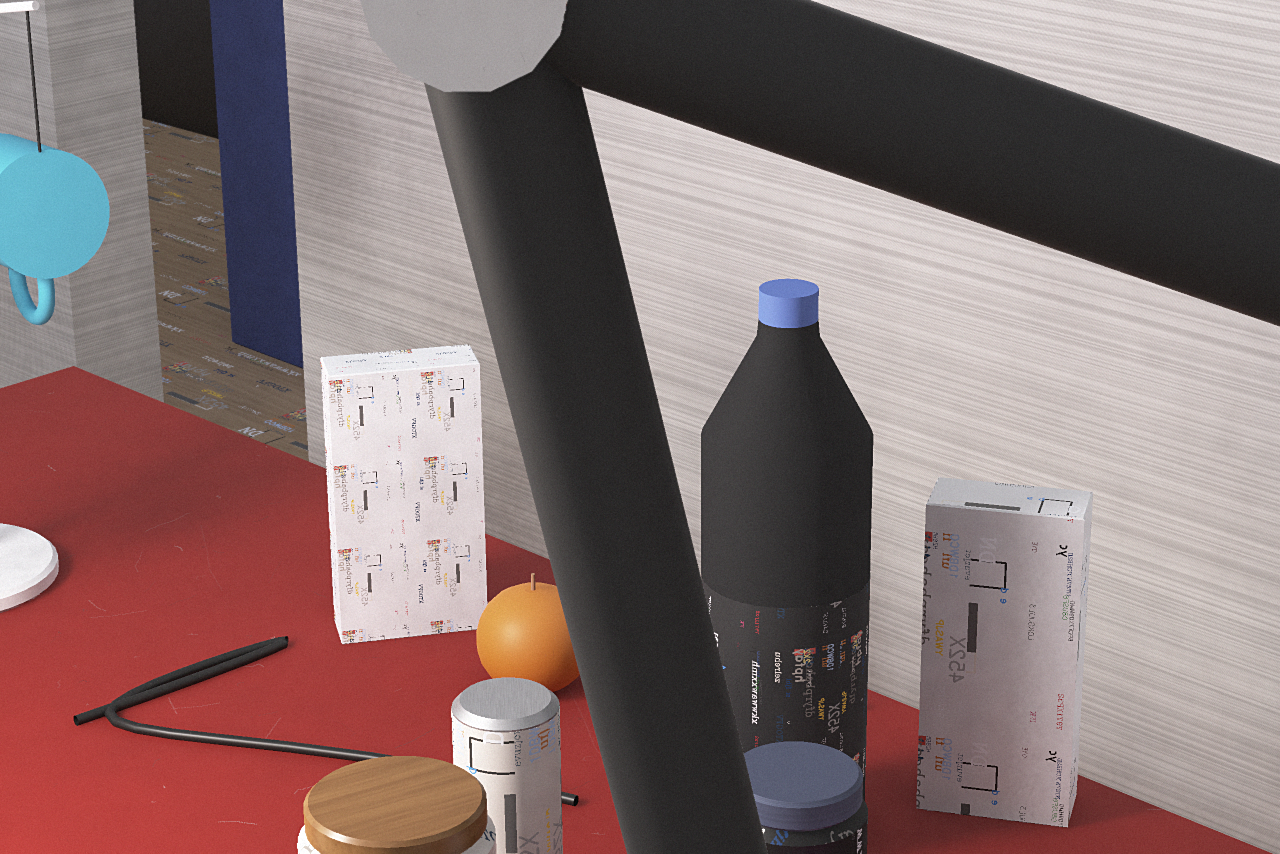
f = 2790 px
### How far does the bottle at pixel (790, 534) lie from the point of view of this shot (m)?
1.40

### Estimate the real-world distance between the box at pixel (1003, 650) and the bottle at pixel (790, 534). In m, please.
0.16

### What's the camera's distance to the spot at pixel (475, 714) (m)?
1.35

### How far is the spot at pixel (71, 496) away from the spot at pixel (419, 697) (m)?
0.41

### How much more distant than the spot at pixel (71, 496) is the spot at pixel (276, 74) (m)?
2.02

